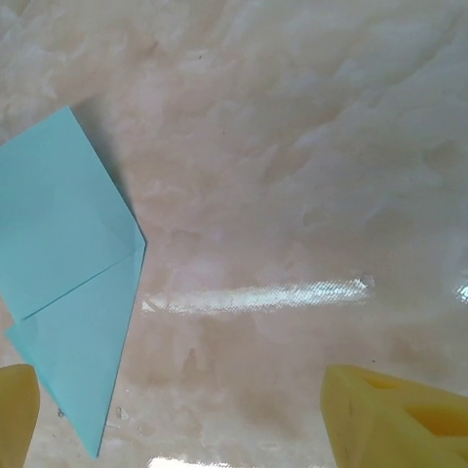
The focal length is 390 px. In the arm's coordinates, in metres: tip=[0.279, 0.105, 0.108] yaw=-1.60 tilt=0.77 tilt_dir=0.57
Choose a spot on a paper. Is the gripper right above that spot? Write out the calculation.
Paper: pixel (54, 231)
Going straight down, the gripper lands at: (281, 342)
Offset right in the image ≈ -0.134 m
Offset up in the image ≈ 0.063 m
Image right, in the arm's axes = (cos(yaw), sin(yaw)) = (cos(-1.60), sin(-1.60)) = (-0.029, -1.000)
Image up, in the arm's axes = (-sin(yaw), cos(yaw)) = (1.000, -0.029)
Move = offset right * image right + offset up * image up = -0.134 * (-0.029, -1.000) + 0.063 * (1.000, -0.029) = (0.067, 0.132) m
Target = tip + move = (0.279, 0.105) + (0.067, 0.132) = (0.346, 0.237) m
Distance to move = sqrt(0.067^2 + 0.132^2) = 0.148 m
Lined up (within 0.02 m)? 0.148 >= 0.02, so no
